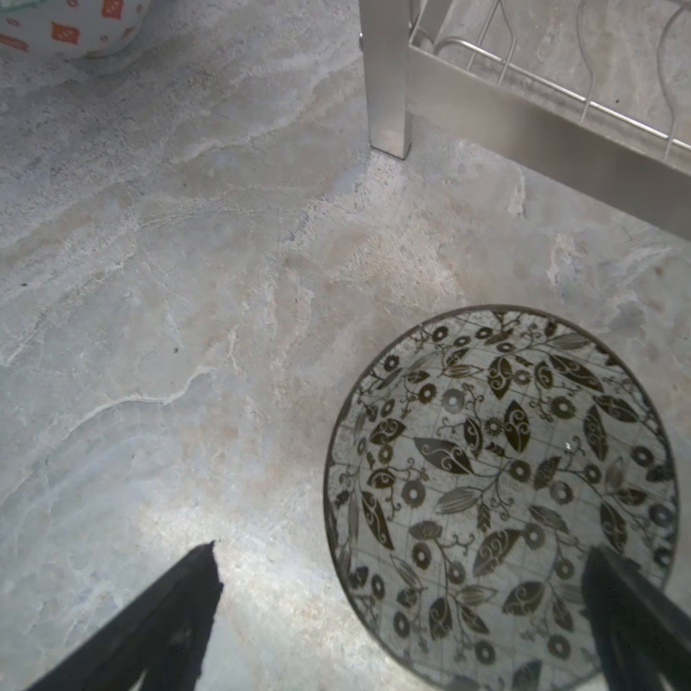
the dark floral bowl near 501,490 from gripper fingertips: 0.095 m
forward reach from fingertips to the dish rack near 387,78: 0.124 m
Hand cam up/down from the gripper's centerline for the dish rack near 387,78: up
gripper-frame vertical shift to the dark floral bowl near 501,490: 0.047 m down
